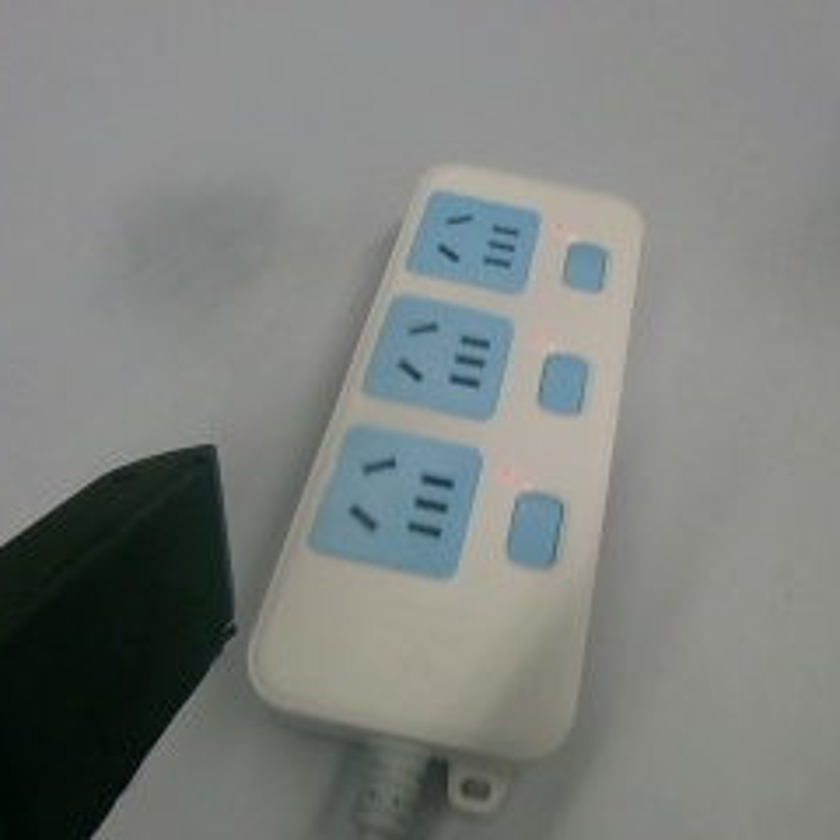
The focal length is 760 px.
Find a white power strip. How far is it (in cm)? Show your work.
Position in the image: (439, 631)
Edges: (307, 487), (601, 529)
Apparent size = √((601 − 307)² + (529 − 487)²) = 297 px
Real size ≈ 7.1 cm
Distance from the camera = focal length × real size ÷ apparent size = 760 × 7.1 ÷ 297 = 18.2 cm
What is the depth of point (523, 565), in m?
0.176
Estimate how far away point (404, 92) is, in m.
0.301
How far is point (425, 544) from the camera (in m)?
0.176
